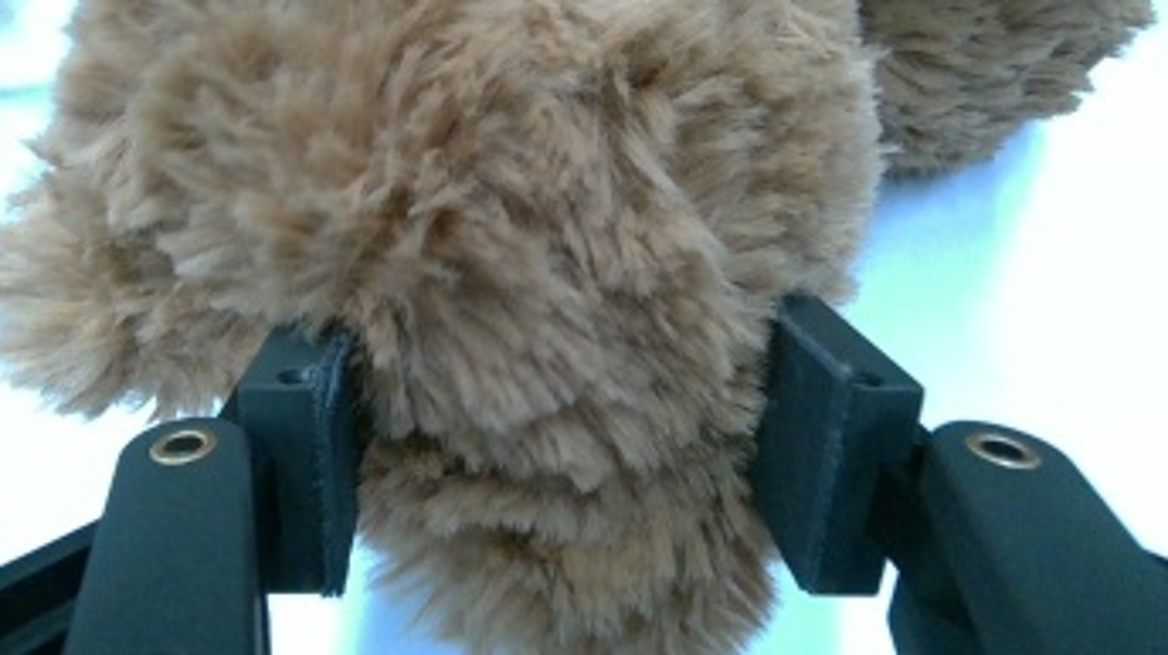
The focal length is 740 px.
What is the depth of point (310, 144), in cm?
8.0
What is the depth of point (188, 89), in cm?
8.5
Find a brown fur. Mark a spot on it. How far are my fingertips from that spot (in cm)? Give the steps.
Where the fingertips would meet: at (541, 313), depth ≈ 11.4 cm
Brown fur: at (473, 164), depth ≈ 7.7 cm
Ahead = object depth − fingertip depth = 7.7 − 11.4 = -3.7 cm
Right of the fingertips ≈ -1.0 cm
Down from the fingertips ≈ -1.8 cm
Total distance = √(ahead² + right² + down²) = √((-3.7)² + (-1.0)² + (-1.8)²) = 4.2 cm
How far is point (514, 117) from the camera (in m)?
0.077
